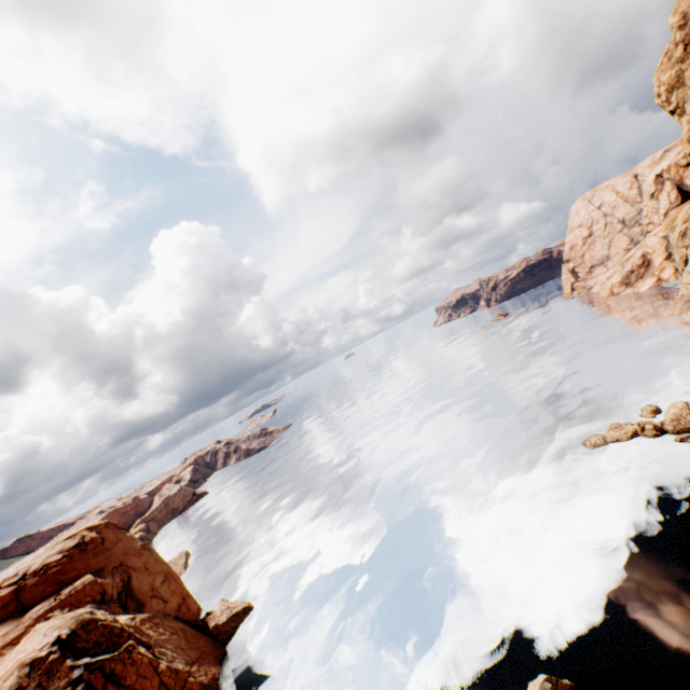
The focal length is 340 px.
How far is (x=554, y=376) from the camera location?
63.1m

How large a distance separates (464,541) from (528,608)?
10.1 m

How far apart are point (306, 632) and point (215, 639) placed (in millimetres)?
13131

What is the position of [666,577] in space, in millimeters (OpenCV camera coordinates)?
(22213, 16036, 23812)

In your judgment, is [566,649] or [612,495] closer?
[566,649]

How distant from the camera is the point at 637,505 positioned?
3011 cm

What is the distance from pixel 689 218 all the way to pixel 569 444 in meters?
58.5

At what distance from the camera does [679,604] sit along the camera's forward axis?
868 inches

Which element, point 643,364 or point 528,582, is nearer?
point 528,582

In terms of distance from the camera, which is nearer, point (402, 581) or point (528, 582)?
point (528, 582)

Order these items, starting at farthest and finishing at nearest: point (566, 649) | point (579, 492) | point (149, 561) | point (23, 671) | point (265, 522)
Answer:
point (265, 522) → point (149, 561) → point (579, 492) → point (23, 671) → point (566, 649)

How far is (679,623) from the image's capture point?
2114 centimetres

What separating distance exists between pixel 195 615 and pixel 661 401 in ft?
222

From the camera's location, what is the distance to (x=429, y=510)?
147ft

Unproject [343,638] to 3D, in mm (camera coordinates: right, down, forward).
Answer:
(-154, 28048, 32938)

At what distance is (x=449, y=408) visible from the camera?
250ft

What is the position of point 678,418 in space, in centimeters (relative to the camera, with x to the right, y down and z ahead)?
(3415, 756, 3531)

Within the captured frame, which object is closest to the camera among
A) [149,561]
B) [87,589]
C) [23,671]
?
[23,671]

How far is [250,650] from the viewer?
37.8 metres

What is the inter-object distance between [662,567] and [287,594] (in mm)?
38928

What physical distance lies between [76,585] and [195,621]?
1745 cm

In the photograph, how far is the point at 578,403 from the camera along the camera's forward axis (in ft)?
165

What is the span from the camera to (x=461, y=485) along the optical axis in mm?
46312
